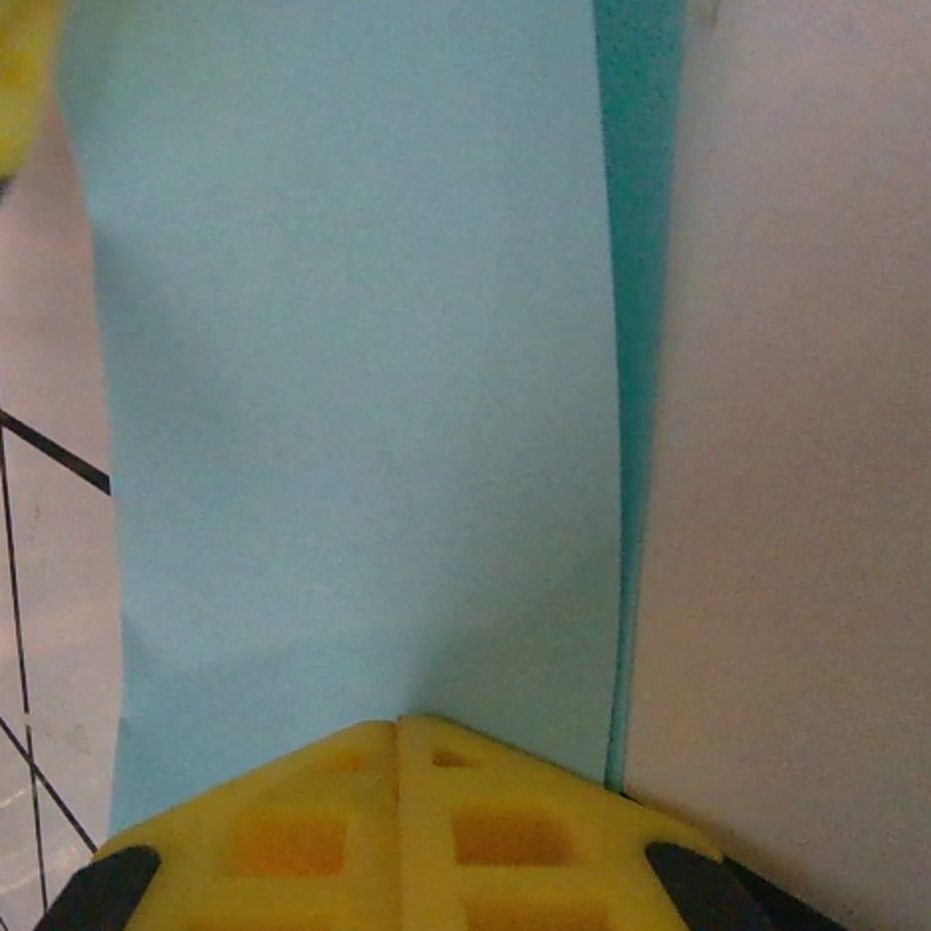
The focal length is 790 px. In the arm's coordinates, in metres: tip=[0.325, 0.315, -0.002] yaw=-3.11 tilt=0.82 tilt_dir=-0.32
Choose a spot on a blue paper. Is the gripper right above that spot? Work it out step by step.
Blue paper: pixel (348, 191)
Spot straight below the gripper: (397, 762)
Gap right in the image ≈ 0.001 m
Gap up in the image ≈ 0.064 m
Image right, in the arm's axes = (cos(yaw), sin(yaw)) = (cos(-3.11), sin(-3.11)) = (-1.000, -0.032)
Image up, in the arm's axes = (-sin(yaw), cos(yaw)) = (0.032, -1.000)
Move = gap right · image right + gap up · image up = 0.001 · (-1.000, -0.032) + 0.064 · (0.032, -1.000) = (0.001, -0.064) m
Target = tip + move = (0.325, 0.315) + (0.001, -0.064) = (0.326, 0.251) m
Length of the move = √(0.001² + (-0.064)²) = 0.064 m
Lined up (within 0.02 m)? 0.064 ≥ 0.02, so no
